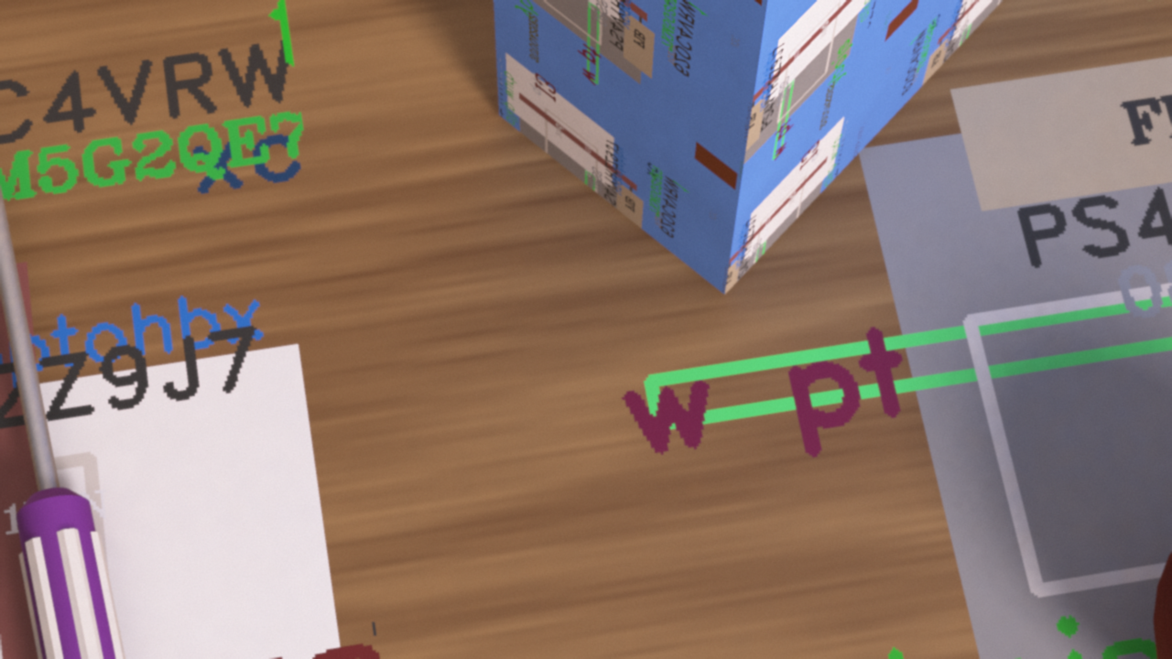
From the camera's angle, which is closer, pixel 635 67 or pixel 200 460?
pixel 635 67

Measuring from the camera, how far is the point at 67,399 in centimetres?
49.2

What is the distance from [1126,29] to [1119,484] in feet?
0.330

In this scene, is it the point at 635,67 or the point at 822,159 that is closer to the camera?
the point at 635,67

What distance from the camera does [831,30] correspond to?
0.437 metres

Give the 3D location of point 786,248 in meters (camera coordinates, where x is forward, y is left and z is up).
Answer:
(0.506, -0.040, 0.016)

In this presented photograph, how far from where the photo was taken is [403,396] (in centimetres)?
49.3

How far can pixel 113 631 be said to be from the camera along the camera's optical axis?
0.463 metres

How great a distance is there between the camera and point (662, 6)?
0.424m

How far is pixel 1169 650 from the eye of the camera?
440 millimetres

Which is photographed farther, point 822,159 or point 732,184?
point 822,159

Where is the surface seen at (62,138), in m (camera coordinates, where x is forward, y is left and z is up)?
(0.514, 0.106, 0.039)

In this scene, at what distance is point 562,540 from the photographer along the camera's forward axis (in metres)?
0.481

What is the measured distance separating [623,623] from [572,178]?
0.094 metres

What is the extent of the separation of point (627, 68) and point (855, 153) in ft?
0.248

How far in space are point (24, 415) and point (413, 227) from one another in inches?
3.34

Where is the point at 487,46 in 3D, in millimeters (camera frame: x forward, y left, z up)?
(523, 20, 59)

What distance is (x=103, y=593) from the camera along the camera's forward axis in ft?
1.528

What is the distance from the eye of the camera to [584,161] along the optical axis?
1.645 ft

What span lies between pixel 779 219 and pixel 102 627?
0.496 ft

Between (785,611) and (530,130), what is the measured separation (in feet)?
0.362
